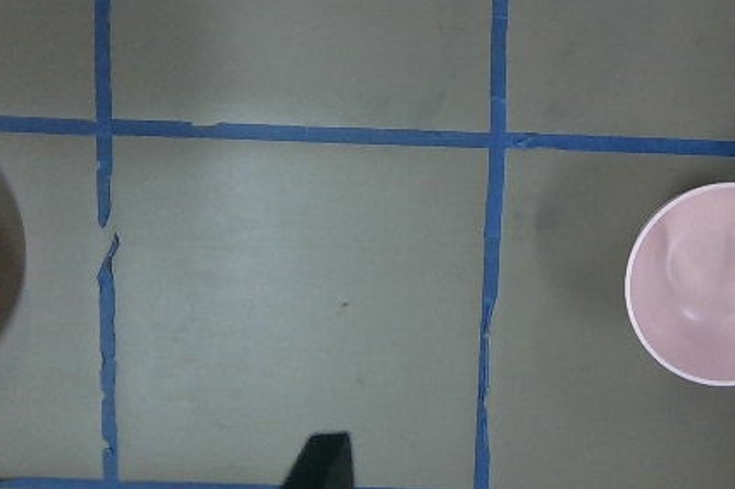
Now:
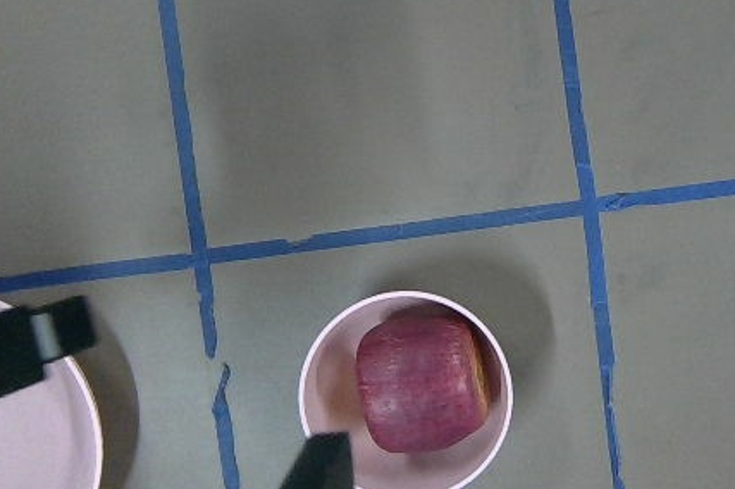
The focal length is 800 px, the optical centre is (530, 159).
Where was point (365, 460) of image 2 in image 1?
[242, 351]
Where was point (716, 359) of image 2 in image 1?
[597, 309]
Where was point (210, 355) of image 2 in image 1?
[102, 224]
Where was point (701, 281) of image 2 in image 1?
[595, 232]
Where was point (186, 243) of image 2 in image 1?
[91, 110]
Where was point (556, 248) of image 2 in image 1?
[458, 176]
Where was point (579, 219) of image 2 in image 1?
[484, 151]
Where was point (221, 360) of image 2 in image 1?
[111, 230]
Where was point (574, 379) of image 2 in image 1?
[455, 305]
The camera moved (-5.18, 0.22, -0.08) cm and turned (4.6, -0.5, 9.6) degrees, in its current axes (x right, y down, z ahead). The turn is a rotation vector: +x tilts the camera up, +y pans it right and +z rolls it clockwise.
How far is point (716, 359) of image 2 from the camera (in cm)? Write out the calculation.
Same point in image 1: (597, 309)
Lens distortion: small
Without the rotation = (597, 309) rotated by (-4.6, 0.5, -9.6) degrees = (635, 362)
Shift in x = 635 - 716 = -81 px
Pixels from centre = 635 - 530 = 105 px
Depth = (focal length · move right - pixels from centre · move ahead) / shift = (800 · (-5.18) - 105 · (-0.08)) / (-81) = (-4144 - (-8.4)) / (-81) = -4135.6 / (-81) = 51.1 cm
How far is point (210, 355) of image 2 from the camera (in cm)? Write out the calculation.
Same point in image 1: (102, 224)
Lens distortion: small
Without the rotation = (102, 224) rotated by (-4.6, 0.5, -9.6) degrees = (128, 359)
Shift in x = 128 - 210 = -82 px
Pixels from centre = 128 - 530 = -402 px
Depth = (focal length · move right - pixels from centre · move ahead) / shift = (800 · (-5.18) - (-402) · (-0.08)) / (-82) = (-4144 - 32.16) / (-82) = -4176.16 / (-82) = 50.9 cm
